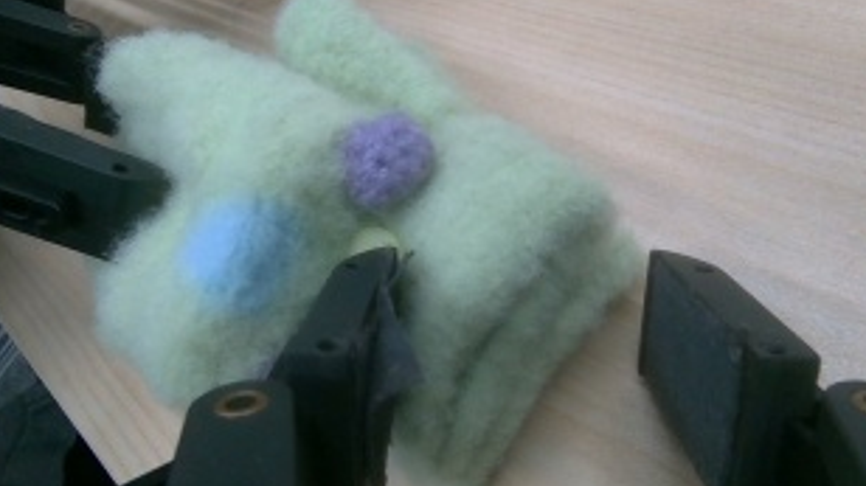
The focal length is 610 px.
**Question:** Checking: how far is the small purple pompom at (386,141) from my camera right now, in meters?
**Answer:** Somewhere near 0.092 meters.

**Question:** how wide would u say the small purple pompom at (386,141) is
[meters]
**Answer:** Just about 0.013 meters.

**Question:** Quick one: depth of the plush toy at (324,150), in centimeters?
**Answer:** Estimated at 9.2 centimeters.

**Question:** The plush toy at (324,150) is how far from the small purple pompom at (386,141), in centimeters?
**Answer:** Around 0.9 centimeters, point to point.

